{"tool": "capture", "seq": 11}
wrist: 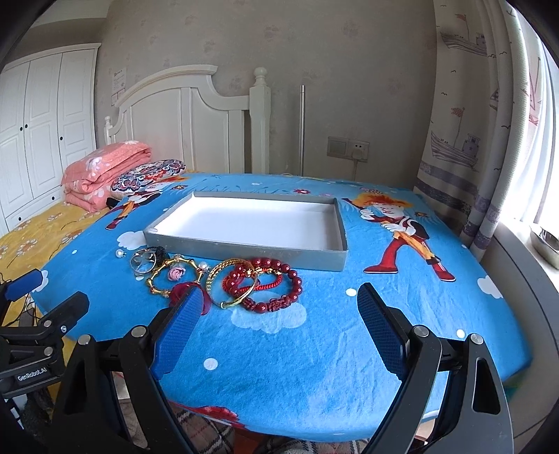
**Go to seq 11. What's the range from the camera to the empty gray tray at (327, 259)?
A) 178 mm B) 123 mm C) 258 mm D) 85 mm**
C

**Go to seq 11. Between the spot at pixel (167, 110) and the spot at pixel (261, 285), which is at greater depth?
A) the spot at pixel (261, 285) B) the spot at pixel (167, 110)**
B

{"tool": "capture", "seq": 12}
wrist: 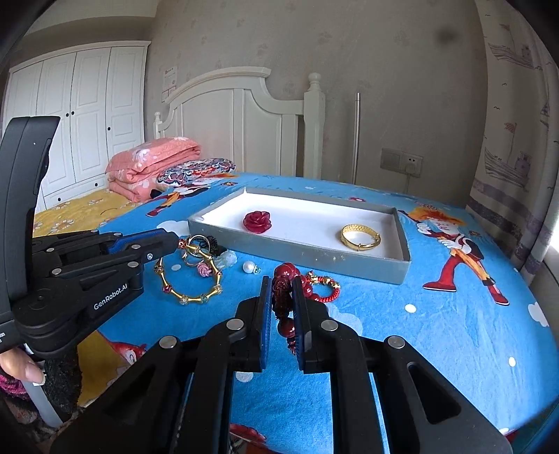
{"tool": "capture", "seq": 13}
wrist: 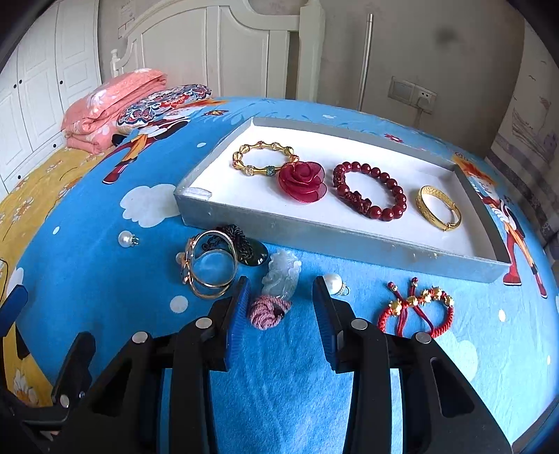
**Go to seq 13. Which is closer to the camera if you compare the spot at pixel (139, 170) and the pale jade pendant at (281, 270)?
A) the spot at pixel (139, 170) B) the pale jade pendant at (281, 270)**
B

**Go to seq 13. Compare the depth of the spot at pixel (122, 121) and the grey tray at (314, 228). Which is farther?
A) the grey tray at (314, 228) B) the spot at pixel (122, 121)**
B

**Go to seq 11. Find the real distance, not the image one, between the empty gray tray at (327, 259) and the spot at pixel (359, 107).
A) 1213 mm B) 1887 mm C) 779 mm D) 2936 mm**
C

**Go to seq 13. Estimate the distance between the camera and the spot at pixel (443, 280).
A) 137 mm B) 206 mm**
A

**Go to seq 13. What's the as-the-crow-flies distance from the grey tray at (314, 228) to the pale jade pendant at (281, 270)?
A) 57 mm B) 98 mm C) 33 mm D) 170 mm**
C

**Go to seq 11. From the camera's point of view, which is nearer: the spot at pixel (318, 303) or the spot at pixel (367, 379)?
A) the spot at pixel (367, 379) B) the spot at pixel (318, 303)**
A

